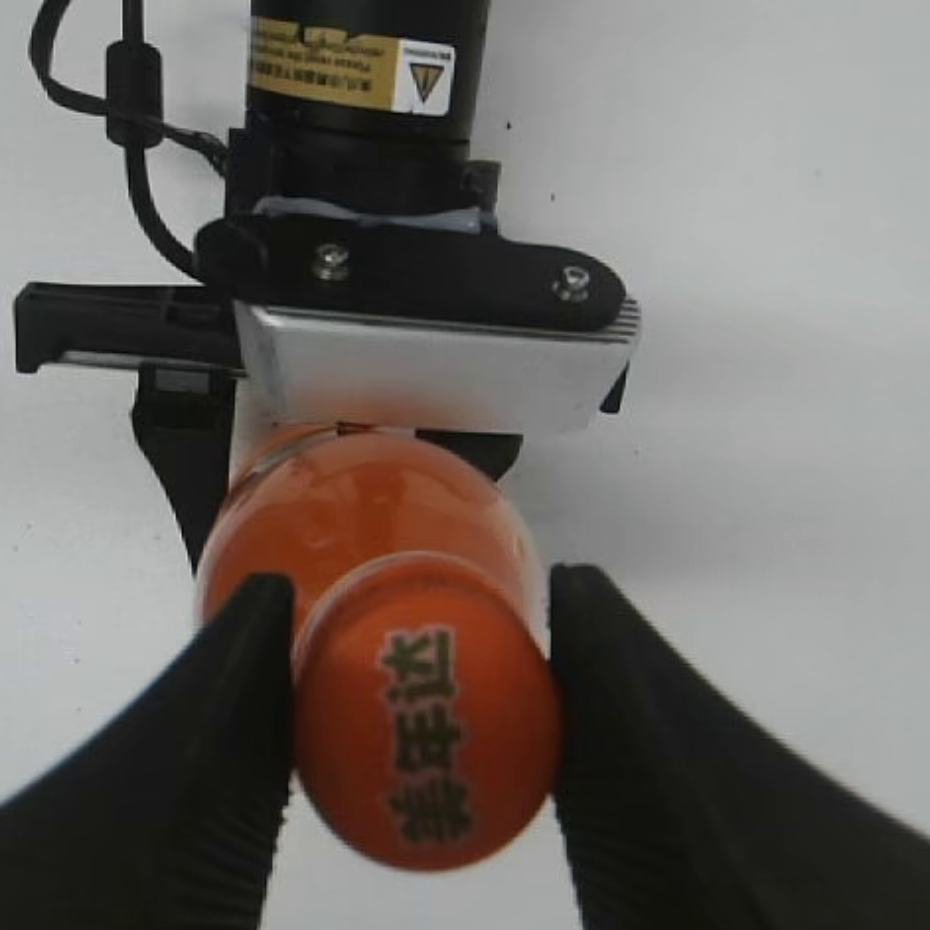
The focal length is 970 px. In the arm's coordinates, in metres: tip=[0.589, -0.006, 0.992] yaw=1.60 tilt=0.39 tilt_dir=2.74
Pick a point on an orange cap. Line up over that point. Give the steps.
Orange cap: pixel (425, 711)
Spot straight below the gripper: (424, 642)
Offset right in the image ≈ -0.004 m
Offset up in the image ≈ -0.001 m
Image right, in the arm's axes = (cos(yaw), sin(yaw)) = (cos(1.60), sin(1.60)) = (-0.029, 1.000)
Image up, in the arm's axes = (-sin(yaw), cos(yaw)) = (-1.000, -0.029)
Move = offset right × image right + offset up × image up = -0.004 × (-0.029, 1.000) + (-0.001) × (-1.000, -0.029) = (0.001, -0.004) m
Goal = tip + move = (0.589, -0.006) + (0.001, -0.004) = (0.590, -0.010) m
Distance to move = √(0.001² + (-0.004)²) = 0.004 m
Lined up before the move (within 0.02 m)? 0.004 < 0.02, so yes
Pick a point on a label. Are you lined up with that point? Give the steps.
Label: pixel (320, 64)
Spot straight below the gripper: (424, 642)
Offset right in the image ≈ -0.003 m
Offset up in the image ≈ 0.098 m
Image right, in the arm's axes = (cos(yaw), sin(yaw)) = (cos(1.60), sin(1.60)) = (-0.029, 1.000)
Image up, in the arm's axes = (-sin(yaw), cos(yaw)) = (-1.000, -0.029)
Move = offset right × image right + offset up × image up = -0.003 × (-0.029, 1.000) + 0.098 × (-1.000, -0.029) = (-0.098, -0.006) m
Goal = tip + move = (0.589, -0.006) + (-0.098, -0.006) = (0.491, -0.012) m
Distance to move = √((-0.098)² + (-0.006)²) = 0.098 m
Lined up (within 0.02 m)? 0.098 ≥ 0.02, so no
